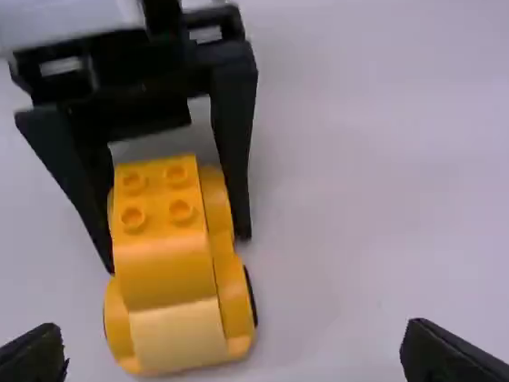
How long do you think the yellow taxi at x=165, y=273 is?
~8.4 cm

I'm curious how wide the yellow taxi at x=165, y=273 is.
~4.8 cm

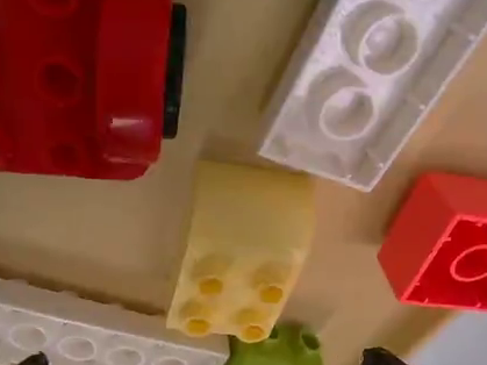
How long do you think the pale yellow block at x=250, y=226 is?
~5.0 cm

I'm curious how wide the pale yellow block at x=250, y=226 is.
~3.1 cm

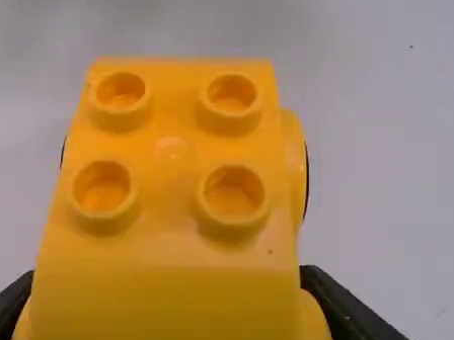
I'm curious how wide the bare studs at x=233, y=195 is.
~1.2 cm

